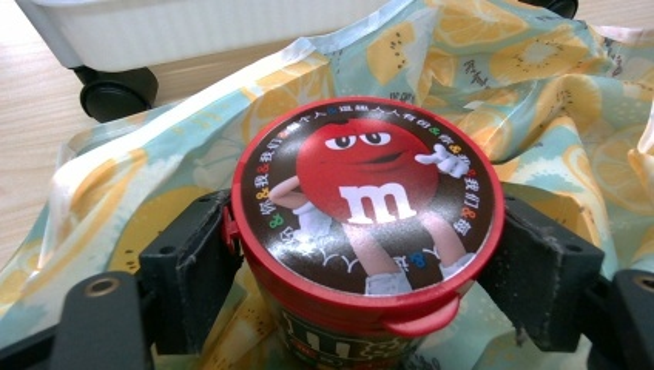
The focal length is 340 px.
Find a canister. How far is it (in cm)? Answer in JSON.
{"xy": [369, 199], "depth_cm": 6.9}
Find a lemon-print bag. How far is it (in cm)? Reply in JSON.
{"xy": [534, 77], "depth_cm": 16.7}
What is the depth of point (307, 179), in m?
0.072
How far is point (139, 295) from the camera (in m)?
0.062
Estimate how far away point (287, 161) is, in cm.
7.5
